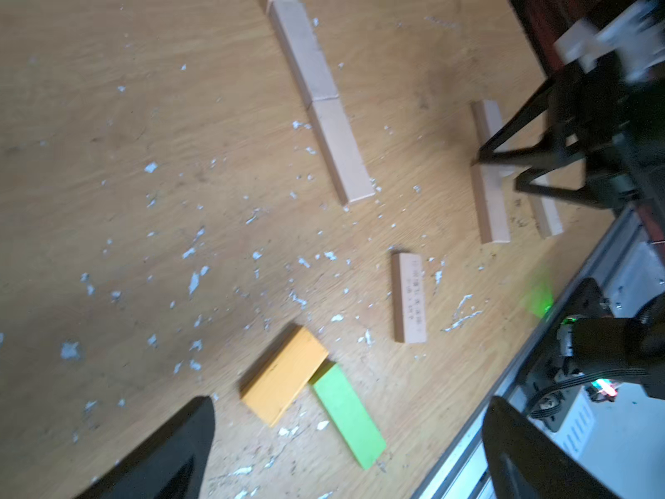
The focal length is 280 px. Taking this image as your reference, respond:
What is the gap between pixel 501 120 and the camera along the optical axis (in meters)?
0.348

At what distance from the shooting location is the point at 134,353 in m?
0.179

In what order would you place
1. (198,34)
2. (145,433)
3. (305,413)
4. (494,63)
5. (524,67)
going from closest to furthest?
(145,433) < (305,413) < (198,34) < (494,63) < (524,67)

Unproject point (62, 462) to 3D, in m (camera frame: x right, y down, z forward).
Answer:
(-0.149, 0.110, 0.158)

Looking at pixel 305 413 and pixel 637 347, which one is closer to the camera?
pixel 305 413

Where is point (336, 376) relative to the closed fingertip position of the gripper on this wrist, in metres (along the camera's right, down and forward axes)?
(0.000, 0.039, 0.117)

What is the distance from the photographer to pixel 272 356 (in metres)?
0.204

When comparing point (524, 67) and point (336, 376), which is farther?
point (524, 67)

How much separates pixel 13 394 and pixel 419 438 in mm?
276

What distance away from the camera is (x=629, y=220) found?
454 mm

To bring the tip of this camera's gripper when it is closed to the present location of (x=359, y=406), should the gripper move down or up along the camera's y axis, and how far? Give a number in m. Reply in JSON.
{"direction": "down", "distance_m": 0.062}

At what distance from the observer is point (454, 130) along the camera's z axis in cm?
32.9

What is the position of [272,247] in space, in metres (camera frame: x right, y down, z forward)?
(-0.047, -0.001, 0.223)

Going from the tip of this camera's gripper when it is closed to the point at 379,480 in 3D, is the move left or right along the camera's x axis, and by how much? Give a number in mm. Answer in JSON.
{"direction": "right", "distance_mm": 35}

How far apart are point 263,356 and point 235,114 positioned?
0.590 feet

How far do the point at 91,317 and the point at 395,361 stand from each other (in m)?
0.223

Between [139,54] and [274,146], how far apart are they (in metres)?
0.110

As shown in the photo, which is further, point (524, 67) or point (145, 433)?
point (524, 67)

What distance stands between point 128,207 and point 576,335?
0.445 meters

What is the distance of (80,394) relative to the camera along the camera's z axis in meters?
0.166

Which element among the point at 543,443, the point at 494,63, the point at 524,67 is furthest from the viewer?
the point at 524,67

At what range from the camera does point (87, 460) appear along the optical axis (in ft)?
0.531

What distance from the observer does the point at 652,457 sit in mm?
361

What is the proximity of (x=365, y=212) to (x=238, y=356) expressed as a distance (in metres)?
0.155

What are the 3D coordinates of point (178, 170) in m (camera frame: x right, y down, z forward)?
(-0.111, -0.053, 0.207)

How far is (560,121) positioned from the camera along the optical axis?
19.9 centimetres

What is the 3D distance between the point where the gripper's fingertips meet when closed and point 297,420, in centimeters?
13.5
